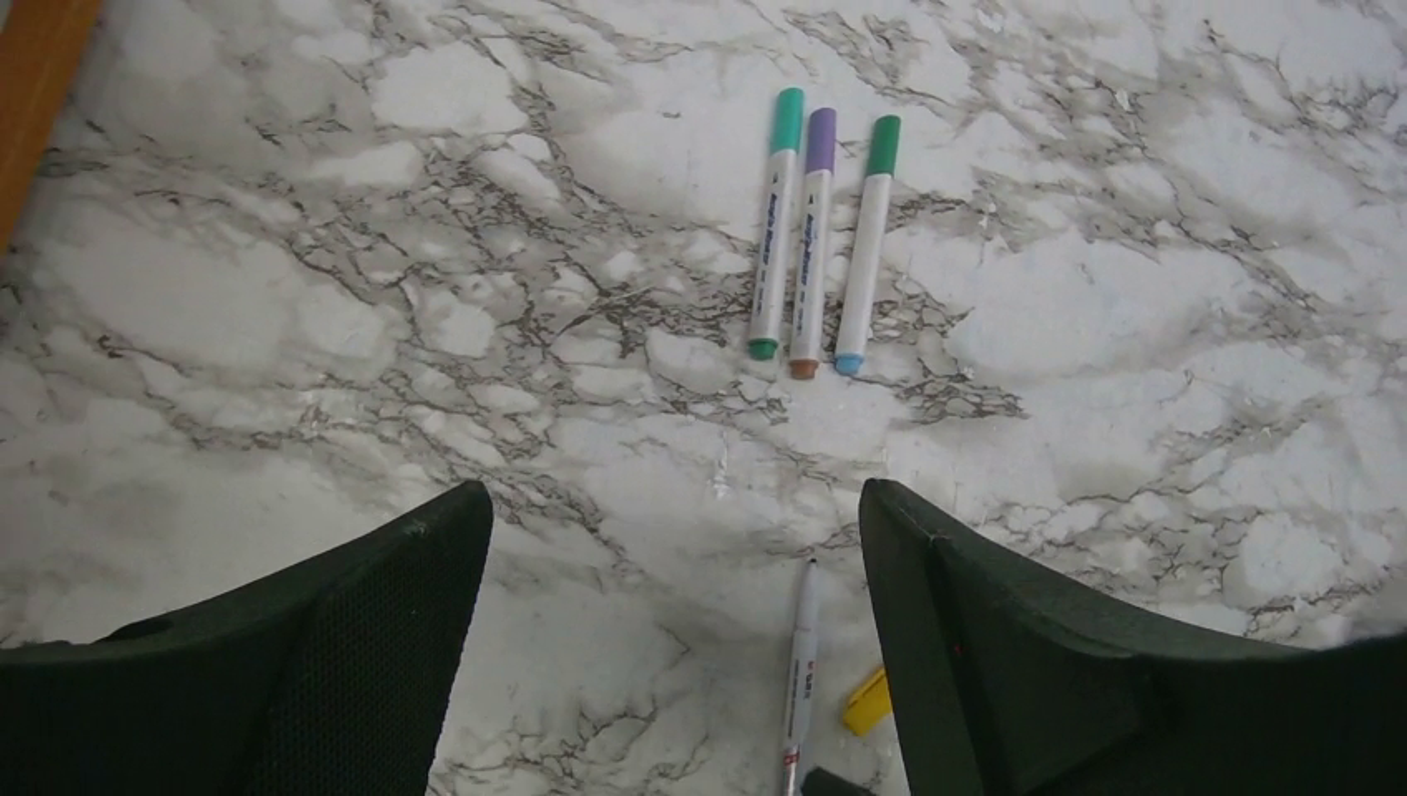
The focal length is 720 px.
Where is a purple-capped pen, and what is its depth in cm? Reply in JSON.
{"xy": [808, 315], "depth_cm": 31.0}
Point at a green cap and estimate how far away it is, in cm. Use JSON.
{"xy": [886, 128], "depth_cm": 33.2}
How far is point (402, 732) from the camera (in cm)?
10.7
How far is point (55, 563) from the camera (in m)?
0.239
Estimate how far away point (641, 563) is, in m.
0.288
